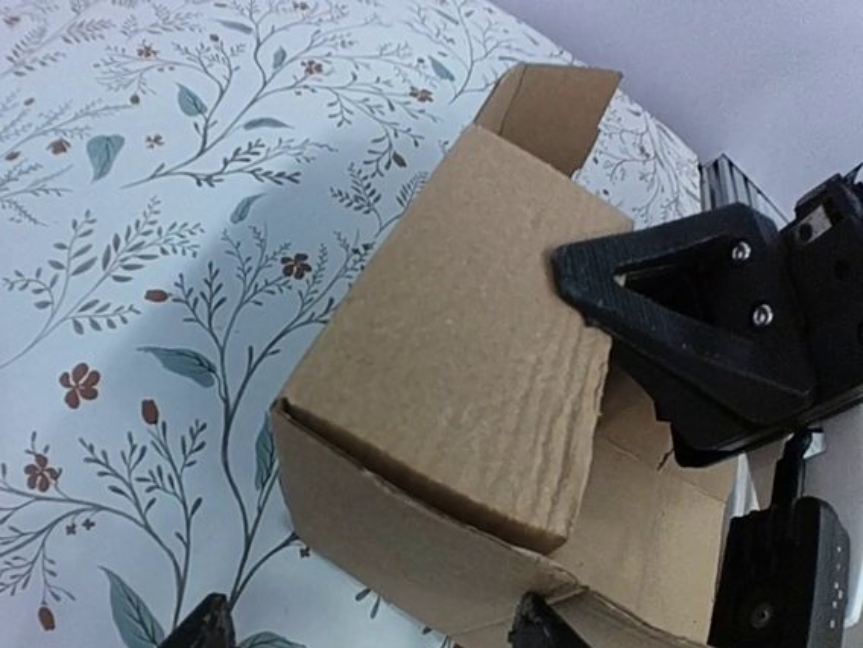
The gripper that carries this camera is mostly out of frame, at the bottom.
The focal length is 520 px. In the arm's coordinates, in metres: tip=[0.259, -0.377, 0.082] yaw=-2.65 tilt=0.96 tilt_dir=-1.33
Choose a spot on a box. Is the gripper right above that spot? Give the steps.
Box: pixel (462, 464)
Going straight down, the gripper lands at: (293, 616)
Error right in the picture ~ 0.010 m
Error up in the picture ~ 0.030 m
Picture right, in the arm's axes = (cos(yaw), sin(yaw)) = (cos(-2.65), sin(-2.65)) = (-0.882, -0.472)
Picture up, in the arm's axes = (-sin(yaw), cos(yaw)) = (0.472, -0.882)
Move = error right * picture right + error up * picture up = 0.010 * (-0.882, -0.472) + 0.030 * (0.472, -0.882) = (0.005, -0.031) m
Target = tip + move = (0.259, -0.377) + (0.005, -0.031) = (0.264, -0.408) m
Length of the move = sqrt(0.005**2 + (-0.031)**2) = 0.031 m
Lined up (within 0.02 m)? 0.031 >= 0.02, so no
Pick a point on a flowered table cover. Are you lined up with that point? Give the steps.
Flowered table cover: pixel (145, 190)
Going straight down, the gripper lands at: (293, 616)
Error right in the picture ~ -0.083 m
Error up in the picture ~ 0.173 m
Picture right, in the arm's axes = (cos(yaw), sin(yaw)) = (cos(-2.65), sin(-2.65)) = (-0.882, -0.472)
Picture up, in the arm's axes = (-sin(yaw), cos(yaw)) = (0.472, -0.882)
Move = error right * picture right + error up * picture up = -0.083 * (-0.882, -0.472) + 0.173 * (0.472, -0.882) = (0.155, -0.113) m
Target = tip + move = (0.259, -0.377) + (0.155, -0.113) = (0.414, -0.490) m
Length of the move = sqrt(0.155**2 + (-0.113)**2) = 0.192 m
Lined up (within 0.02 m)? 0.192 >= 0.02, so no
